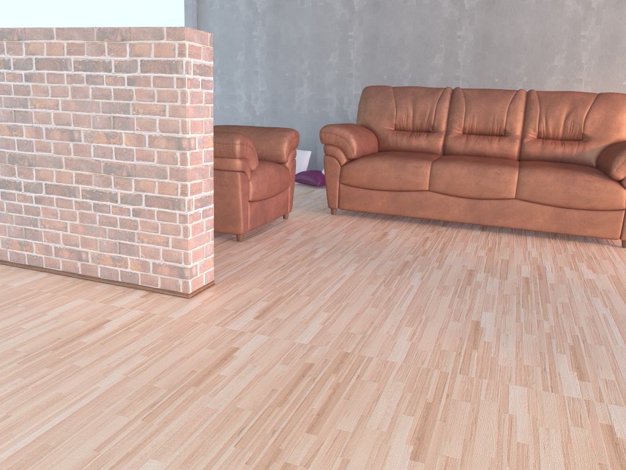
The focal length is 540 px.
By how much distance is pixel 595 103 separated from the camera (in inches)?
155

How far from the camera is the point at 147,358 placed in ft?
5.62

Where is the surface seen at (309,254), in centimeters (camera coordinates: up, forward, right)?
(-11, 295, -2)

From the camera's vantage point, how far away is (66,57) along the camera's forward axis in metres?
2.20

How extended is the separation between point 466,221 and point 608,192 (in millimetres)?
864

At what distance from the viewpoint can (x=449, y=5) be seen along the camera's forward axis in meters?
5.02

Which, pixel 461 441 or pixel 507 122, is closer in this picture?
pixel 461 441

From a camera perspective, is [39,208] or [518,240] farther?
[518,240]

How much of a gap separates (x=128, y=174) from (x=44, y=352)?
0.80 m

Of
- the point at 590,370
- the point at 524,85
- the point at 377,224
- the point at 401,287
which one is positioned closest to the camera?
the point at 590,370

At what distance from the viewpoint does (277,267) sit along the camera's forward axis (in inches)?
106

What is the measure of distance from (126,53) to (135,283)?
94cm

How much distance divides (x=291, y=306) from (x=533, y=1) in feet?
13.2

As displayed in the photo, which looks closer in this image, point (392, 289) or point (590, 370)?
point (590, 370)

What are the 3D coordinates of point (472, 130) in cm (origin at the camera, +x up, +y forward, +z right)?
(81, 419, 123)

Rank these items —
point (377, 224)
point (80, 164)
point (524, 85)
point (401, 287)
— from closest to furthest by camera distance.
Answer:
point (80, 164), point (401, 287), point (377, 224), point (524, 85)

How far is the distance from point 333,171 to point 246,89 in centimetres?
243

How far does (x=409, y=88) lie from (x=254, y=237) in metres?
2.03

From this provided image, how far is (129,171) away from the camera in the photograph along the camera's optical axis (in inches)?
87.0

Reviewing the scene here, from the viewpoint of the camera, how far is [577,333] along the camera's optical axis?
2.05m

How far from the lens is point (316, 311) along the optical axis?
216 centimetres

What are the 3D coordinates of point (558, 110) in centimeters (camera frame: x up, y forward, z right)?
(91, 398, 180)

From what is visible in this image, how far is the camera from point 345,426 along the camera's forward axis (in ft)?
4.59
